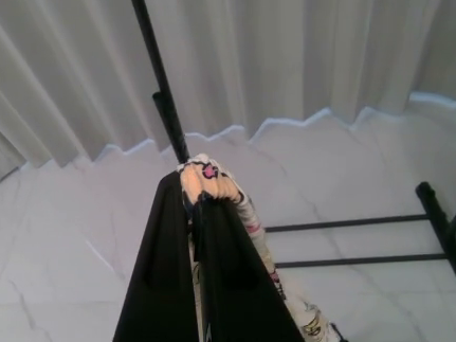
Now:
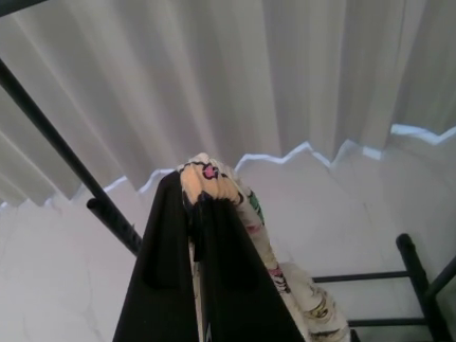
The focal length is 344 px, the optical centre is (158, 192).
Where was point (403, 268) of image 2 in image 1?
[423, 212]
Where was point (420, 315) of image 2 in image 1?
[440, 250]
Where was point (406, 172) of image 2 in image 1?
[422, 132]
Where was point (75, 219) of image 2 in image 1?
[99, 177]
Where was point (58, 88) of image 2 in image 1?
[99, 37]
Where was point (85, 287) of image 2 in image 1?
[110, 237]
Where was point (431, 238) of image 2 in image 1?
[448, 187]
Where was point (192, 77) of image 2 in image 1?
[228, 29]
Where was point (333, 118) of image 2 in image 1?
[356, 76]
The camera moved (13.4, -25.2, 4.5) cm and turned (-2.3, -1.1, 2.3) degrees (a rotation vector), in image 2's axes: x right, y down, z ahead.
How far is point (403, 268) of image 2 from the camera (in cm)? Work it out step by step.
Same point in image 1: (423, 212)
Lens distortion: small
Without the rotation = (423, 212) rotated by (2.3, 1.1, -2.3) degrees = (434, 187)
Parallax in y = 187 - 268 = -81 px
Pixels from centre = 187 - 192 = -5 px
Depth = (focal length * move down - pixels from centre * move ahead) / parallax = (344 * (-25.2) - (-5) * 4.5) / (-81) = (-8668.8 - (-22.5)) / (-81) = -8646.3 / (-81) = 106.7 cm
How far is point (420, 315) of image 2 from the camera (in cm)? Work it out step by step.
Same point in image 1: (440, 250)
Lens distortion: small
Without the rotation = (440, 250) rotated by (2.3, 1.1, -2.3) degrees = (452, 225)
Parallax in y = 225 - 315 = -90 px
Pixels from centre = 225 - 192 = 33 px
Depth = (focal length * move down - pixels from centre * move ahead) / parallax = (344 * (-25.2) - 33 * 4.5) / (-90) = (-8668.8 - 148.5) / (-90) = -8817.3 / (-90) = 98.0 cm
